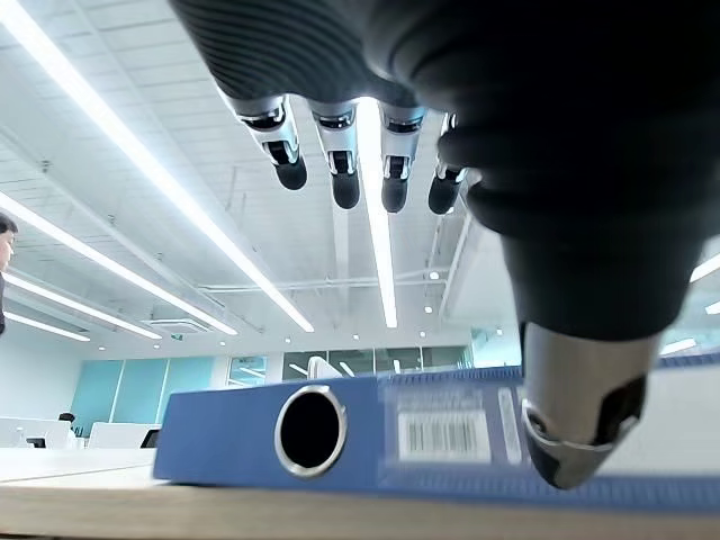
- What is the depth value of the point at x=37, y=511?
- 7.5 centimetres
- Depth reading at the point at x=344, y=162?
- 17.8 centimetres
- Is the point at x=237, y=30 less than 4 centimetres out from the lens? Yes or no?
- No
- From the camera, how far is the point at x=339, y=74?
- 7.8 centimetres
- Looking at this photo, what's the depth of the point at x=549, y=504?
- 8.0 centimetres
- From this vantage point, how far off is the point at x=520, y=484?
- 8.4 centimetres
- what is distance of the point at x=432, y=511 to the camera
- 8.2 centimetres
- Give an estimate of the distance between the point at x=344, y=162 and the point at x=549, y=504.
- 15.8 centimetres
